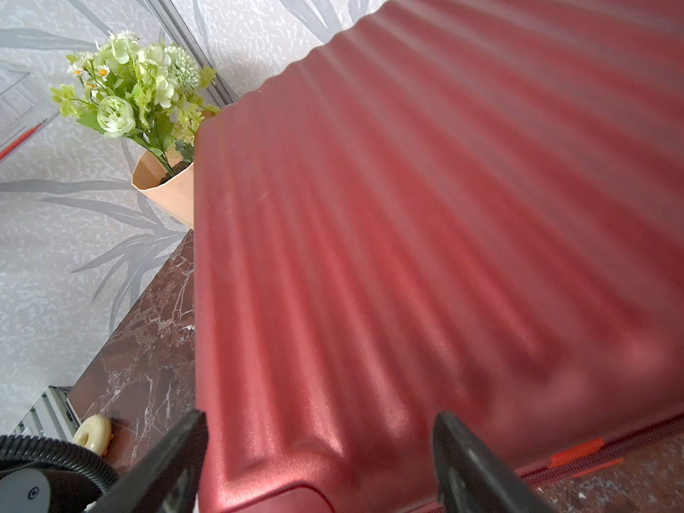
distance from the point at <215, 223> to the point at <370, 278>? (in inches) approx 5 in
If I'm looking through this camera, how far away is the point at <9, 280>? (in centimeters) Approximately 48 cm.
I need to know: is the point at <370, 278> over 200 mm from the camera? Nope.
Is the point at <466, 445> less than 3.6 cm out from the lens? Nope.
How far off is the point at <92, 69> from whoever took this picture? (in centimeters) 39 cm or so.
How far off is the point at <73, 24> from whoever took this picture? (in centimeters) Roughly 48 cm.
